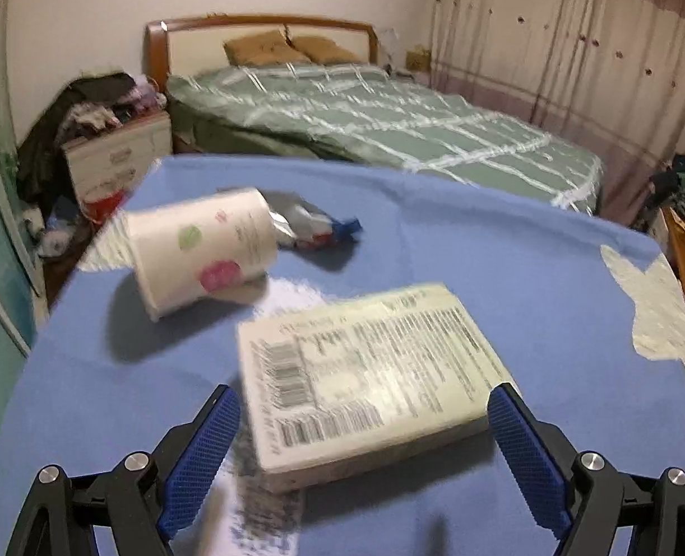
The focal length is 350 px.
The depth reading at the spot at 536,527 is 11.0 cm.
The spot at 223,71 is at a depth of 165.6 cm.
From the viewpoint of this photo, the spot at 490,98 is 261.1 cm away.
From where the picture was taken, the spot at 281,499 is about 12.1 cm away.
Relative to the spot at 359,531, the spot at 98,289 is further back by 8.8 cm.
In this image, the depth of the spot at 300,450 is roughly 11.1 cm.
